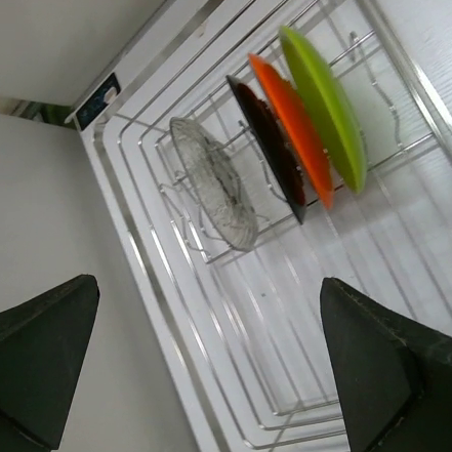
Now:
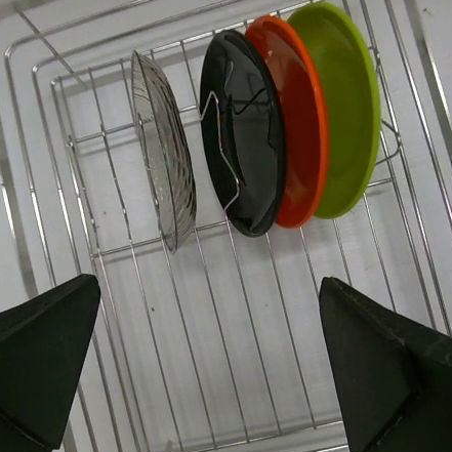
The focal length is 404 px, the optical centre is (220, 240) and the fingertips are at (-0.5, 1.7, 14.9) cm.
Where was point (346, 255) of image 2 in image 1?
[406, 219]
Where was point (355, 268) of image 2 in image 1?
[416, 229]
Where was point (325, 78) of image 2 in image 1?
[302, 90]
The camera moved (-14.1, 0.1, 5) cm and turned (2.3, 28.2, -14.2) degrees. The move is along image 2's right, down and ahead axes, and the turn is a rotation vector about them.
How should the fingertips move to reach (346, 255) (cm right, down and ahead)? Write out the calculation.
Match in image 1: (406, 219)
Lens distortion: small
Corrected for the turn = (406, 219) rotated by (-2.3, -28.2, 14.2) degrees = (195, 255)
Disparity in x = 195 - 346 = -151 px
Pixels from centre = 195 - 220 = -25 px
Depth = (focal length * move right - pixels from centre * move ahead) / disparity = (404 * (-14.1) - (-25) * 5) / (-151) = (-5696.4 - (-125)) / (-151) = -5571.4 / (-151) = 36.9 cm
Right of the camera = (x - centre x) * depth / focal length = (346 - 220) * 36.9 / 404 = 11.5 cm
Down from the camera = (y - centre y) * depth / focal length = (255 - 240) * 36.9 / 404 = 1.4 cm
From the fingertips = (right, down, depth) - fingertips = (11.5, 1.4, 36.9) - (-0.5, 1.7, 14.9) = (12.0, -0.3, 22.0) cm
Is that point where the fingertips would close? no
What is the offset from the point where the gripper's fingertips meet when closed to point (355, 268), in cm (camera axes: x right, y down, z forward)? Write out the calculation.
Match in image 1: (416, 229)
Lens distortion: small
Corrected for the turn = (416, 229) rotated by (-2.3, -28.2, 14.2) degrees = (201, 266)
Disparity in x = 201 - 355 = -154 px
Pixels from centre = 201 - 220 = -19 px
Depth = (focal length * move right - pixels from centre * move ahead) / disparity = (404 * (-14.1) - (-19) * 5) / (-154) = (-5696.4 - (-95)) / (-154) = -5601.4 / (-154) = 36.4 cm
Right of the camera = (x - centre x) * depth / focal length = (355 - 220) * 36.4 / 404 = 12.2 cm
Down from the camera = (y - centre y) * depth / focal length = (268 - 240) * 36.4 / 404 = 2.5 cm
From the fingertips = (right, down, depth) - fingertips = (12.2, 2.5, 36.4) - (-0.5, 1.7, 14.9) = (12.7, 0.8, 21.5) cm
Is that point where the fingertips would close? no
